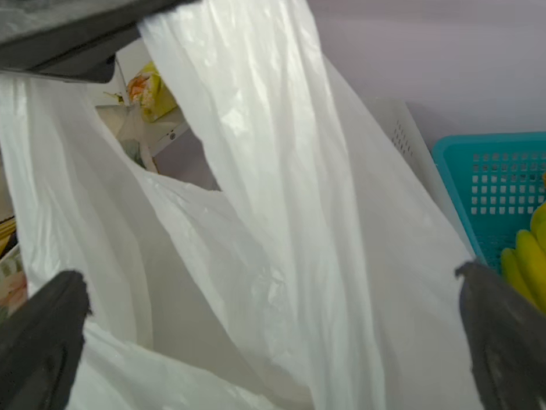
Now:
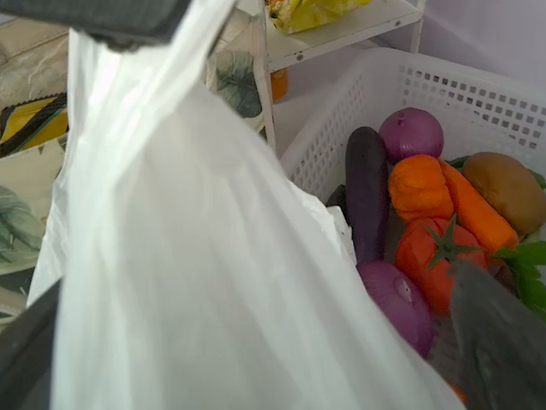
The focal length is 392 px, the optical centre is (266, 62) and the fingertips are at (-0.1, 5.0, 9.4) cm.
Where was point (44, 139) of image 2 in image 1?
out of view
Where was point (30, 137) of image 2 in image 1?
out of view
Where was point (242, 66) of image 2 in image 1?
[133, 152]
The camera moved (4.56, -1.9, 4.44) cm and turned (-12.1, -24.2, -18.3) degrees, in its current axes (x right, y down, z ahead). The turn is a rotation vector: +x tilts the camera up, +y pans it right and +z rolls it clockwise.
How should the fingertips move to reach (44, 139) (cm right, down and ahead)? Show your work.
Match in image 1: out of view, so can't triangulate
Depth by eye ≈ 23.8 cm
Right of the camera ≈ -13.5 cm
Down from the camera ≈ 4.4 cm
From the fingertips = (right, down, depth) - fingertips = (-13.5, 4.4, 23.8) - (-0.1, 5.0, 9.4) = (-13.4, -0.6, 14.4) cm
Would the fingertips close on that exact spot? no
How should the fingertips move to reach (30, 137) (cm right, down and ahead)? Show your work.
Match in image 1: out of view, so can't triangulate
Depth by eye ≈ 23.3 cm
Right of the camera ≈ -14.0 cm
Down from the camera ≈ 4.2 cm
From the fingertips = (right, down, depth) - fingertips = (-14.0, 4.2, 23.3) - (-0.1, 5.0, 9.4) = (-13.9, -0.8, 13.9) cm
Would the fingertips close on that exact spot? no
